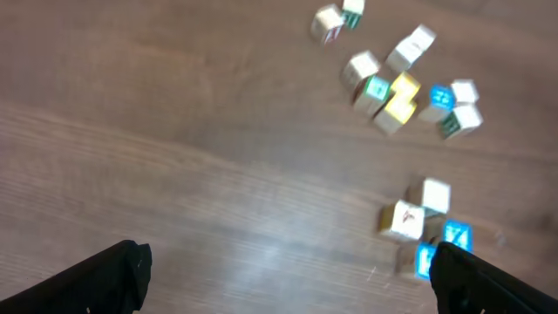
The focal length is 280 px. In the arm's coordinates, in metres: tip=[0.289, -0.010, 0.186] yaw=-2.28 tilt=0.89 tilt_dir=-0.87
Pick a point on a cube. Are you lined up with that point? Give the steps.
Cube: at (402, 221)
Spot straight below the gripper: (238, 273)
Error right in the picture ≈ 0.159 m
Error up in the picture ≈ 0.050 m
Picture right, in the arm's axes = (cos(yaw), sin(yaw)) = (cos(-2.28), sin(-2.28)) = (-0.651, -0.759)
Picture up, in the arm's axes = (-sin(yaw), cos(yaw)) = (0.759, -0.651)
Move = error right × picture right + error up × picture up = 0.159 × (-0.651, -0.759) + 0.050 × (0.759, -0.651) = (-0.066, -0.153) m
Goal = tip + move = (0.289, -0.010) + (-0.066, -0.153) = (0.223, -0.163) m
Distance to move = √((-0.066)² + (-0.153)²) = 0.167 m
Lined up (within 0.02 m)? 0.167 ≥ 0.02, so no
